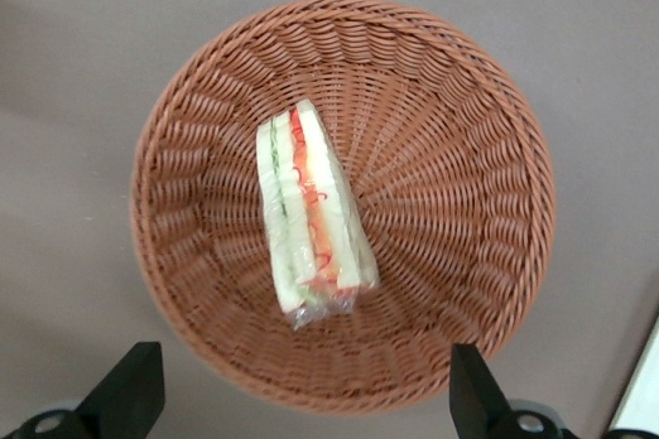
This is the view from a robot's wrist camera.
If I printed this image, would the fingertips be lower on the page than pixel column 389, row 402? No.
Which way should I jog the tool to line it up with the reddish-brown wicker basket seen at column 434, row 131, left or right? Right.
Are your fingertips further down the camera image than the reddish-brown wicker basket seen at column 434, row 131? Yes.
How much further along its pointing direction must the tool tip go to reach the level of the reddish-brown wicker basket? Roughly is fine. Around 21 cm.
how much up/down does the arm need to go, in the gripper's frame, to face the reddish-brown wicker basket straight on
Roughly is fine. 6 cm up.
